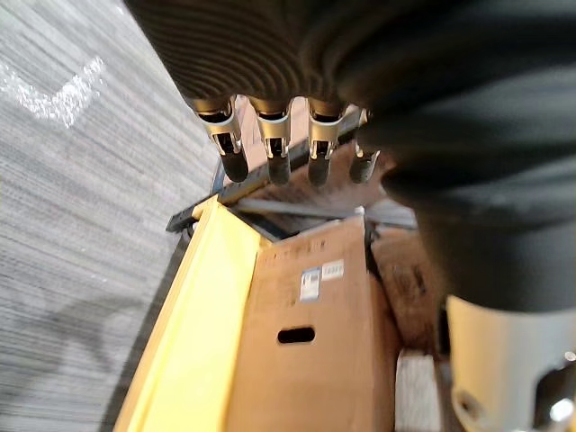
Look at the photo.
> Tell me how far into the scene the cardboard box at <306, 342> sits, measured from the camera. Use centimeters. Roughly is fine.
41 centimeters
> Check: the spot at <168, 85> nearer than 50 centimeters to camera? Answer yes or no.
No
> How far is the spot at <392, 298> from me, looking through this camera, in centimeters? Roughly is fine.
40 centimeters
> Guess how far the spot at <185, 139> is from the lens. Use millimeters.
829 millimeters
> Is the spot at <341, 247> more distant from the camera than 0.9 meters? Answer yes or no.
No
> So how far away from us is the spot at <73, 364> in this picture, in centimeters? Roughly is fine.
48 centimeters
